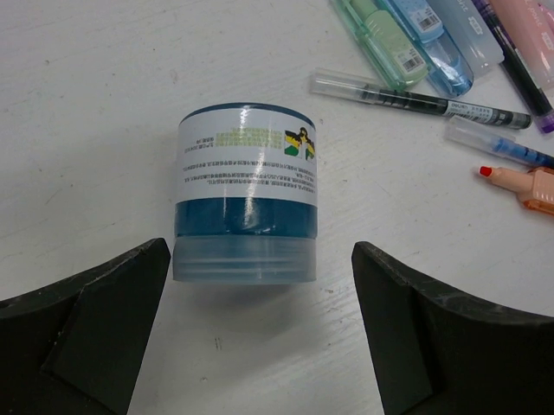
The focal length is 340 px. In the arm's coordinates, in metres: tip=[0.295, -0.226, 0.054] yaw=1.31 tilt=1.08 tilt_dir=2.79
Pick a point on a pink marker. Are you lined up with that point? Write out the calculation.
Pink marker: at (522, 17)
Spot straight below the gripper: (258, 249)
Gap right in the picture: about 0.173 m
Gap up in the picture: about 0.153 m
Picture right, in the arm's axes = (cos(yaw), sin(yaw)) = (cos(1.31), sin(1.31)) = (0.258, 0.966)
Picture up, in the arm's axes = (-sin(yaw), cos(yaw)) = (-0.966, 0.258)
Move = gap right * picture right + gap up * picture up = 0.173 * (0.258, 0.966) + 0.153 * (-0.966, 0.258) = (-0.103, 0.207) m
Goal = tip + move = (0.295, -0.226) + (-0.103, 0.207) = (0.192, -0.019) m
Length of the move = sqrt((-0.103)^2 + 0.207^2) = 0.231 m
Lined up (within 0.02 m)? 0.231 >= 0.02, so no
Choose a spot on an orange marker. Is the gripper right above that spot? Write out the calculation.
Orange marker: at (533, 186)
Spot straight below the gripper: (258, 249)
Gap right in the picture: about 0.168 m
Gap up in the picture: about 0.041 m
Picture right, in the arm's axes = (cos(yaw), sin(yaw)) = (cos(1.31), sin(1.31)) = (0.258, 0.966)
Picture up, in the arm's axes = (-sin(yaw), cos(yaw)) = (-0.966, 0.258)
Move = gap right * picture right + gap up * picture up = 0.168 * (0.258, 0.966) + 0.041 * (-0.966, 0.258) = (0.004, 0.173) m
Goal = tip + move = (0.295, -0.226) + (0.004, 0.173) = (0.299, -0.053) m
Length of the move = sqrt(0.004^2 + 0.173^2) = 0.173 m
Lined up (within 0.02 m)? 0.173 >= 0.02, so no
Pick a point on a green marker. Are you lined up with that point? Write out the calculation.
Green marker: at (383, 42)
Spot straight below the gripper: (258, 249)
Gap right in the picture: about 0.076 m
Gap up in the picture: about 0.125 m
Picture right, in the arm's axes = (cos(yaw), sin(yaw)) = (cos(1.31), sin(1.31)) = (0.258, 0.966)
Picture up, in the arm's axes = (-sin(yaw), cos(yaw)) = (-0.966, 0.258)
Move = gap right * picture right + gap up * picture up = 0.076 * (0.258, 0.966) + 0.125 * (-0.966, 0.258) = (-0.101, 0.106) m
Goal = tip + move = (0.295, -0.226) + (-0.101, 0.106) = (0.194, -0.120) m
Length of the move = sqrt((-0.101)^2 + 0.106^2) = 0.146 m
Lined up (within 0.02 m)? 0.146 >= 0.02, so no
